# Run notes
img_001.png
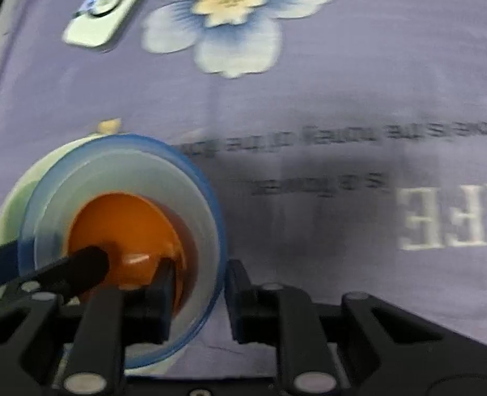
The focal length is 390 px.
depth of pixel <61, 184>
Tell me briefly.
15.7 cm.
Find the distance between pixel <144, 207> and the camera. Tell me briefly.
It's 15.3 cm away.
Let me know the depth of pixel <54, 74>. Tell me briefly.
It's about 33.0 cm away.
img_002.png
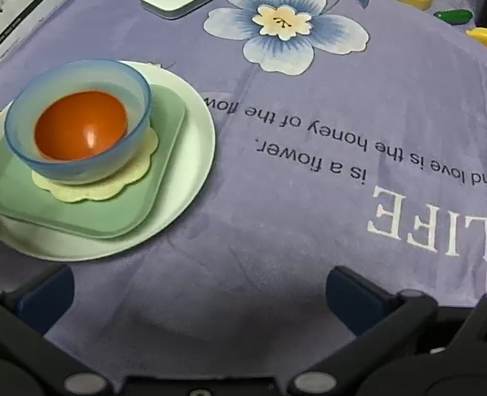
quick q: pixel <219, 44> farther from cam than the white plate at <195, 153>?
yes
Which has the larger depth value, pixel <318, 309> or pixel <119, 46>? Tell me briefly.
I'd go with pixel <119, 46>.
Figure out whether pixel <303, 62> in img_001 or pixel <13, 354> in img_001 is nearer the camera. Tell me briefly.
Going with pixel <13, 354> in img_001.
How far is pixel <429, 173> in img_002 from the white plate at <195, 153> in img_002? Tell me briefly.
~18.5 cm
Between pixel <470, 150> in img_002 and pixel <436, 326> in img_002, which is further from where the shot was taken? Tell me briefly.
Pixel <470, 150> in img_002, it's more distant.
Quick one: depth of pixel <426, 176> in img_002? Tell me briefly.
28.8 cm.
